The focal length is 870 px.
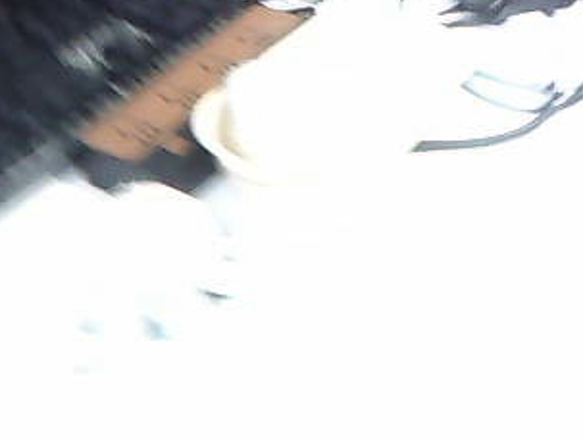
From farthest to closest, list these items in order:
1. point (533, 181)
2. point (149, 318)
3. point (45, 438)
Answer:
point (533, 181), point (149, 318), point (45, 438)

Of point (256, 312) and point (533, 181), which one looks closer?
point (256, 312)

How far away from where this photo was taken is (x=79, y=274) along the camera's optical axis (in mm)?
473

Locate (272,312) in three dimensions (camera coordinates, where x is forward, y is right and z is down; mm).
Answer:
(455, -10, 47)

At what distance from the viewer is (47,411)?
40.2 cm

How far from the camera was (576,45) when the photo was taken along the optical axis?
0.673m

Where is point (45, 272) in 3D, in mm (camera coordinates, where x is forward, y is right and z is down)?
(473, -131, 28)

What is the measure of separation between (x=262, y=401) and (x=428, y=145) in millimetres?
228

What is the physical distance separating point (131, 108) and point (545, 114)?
0.280 metres

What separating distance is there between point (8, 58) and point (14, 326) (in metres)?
0.196

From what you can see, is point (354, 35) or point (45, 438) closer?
point (45, 438)

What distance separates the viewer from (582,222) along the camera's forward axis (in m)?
0.515

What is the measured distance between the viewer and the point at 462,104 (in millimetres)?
605

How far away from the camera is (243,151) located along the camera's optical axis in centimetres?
50.1

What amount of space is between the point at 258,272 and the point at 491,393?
0.136m

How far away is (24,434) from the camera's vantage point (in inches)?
15.51

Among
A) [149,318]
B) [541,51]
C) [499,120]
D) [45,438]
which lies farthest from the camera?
[541,51]

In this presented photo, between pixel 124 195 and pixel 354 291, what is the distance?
0.496ft

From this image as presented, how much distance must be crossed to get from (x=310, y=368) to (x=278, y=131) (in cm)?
13.6

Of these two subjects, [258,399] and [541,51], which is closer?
[258,399]

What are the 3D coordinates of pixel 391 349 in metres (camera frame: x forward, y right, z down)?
(0.439, 0.049, 0.063)

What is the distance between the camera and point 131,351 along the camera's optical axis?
0.433 meters

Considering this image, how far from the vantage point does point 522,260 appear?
1.604 ft
